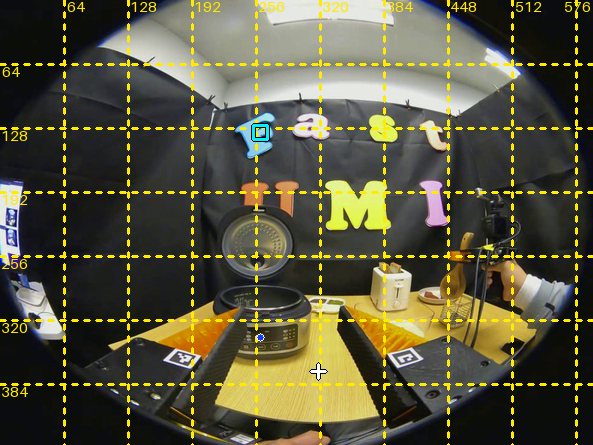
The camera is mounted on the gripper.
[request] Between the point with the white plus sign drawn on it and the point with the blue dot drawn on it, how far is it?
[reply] 149 mm
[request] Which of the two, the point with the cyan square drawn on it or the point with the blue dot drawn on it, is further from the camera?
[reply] the point with the cyan square drawn on it
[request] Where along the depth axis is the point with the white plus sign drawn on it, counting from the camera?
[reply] 285 mm
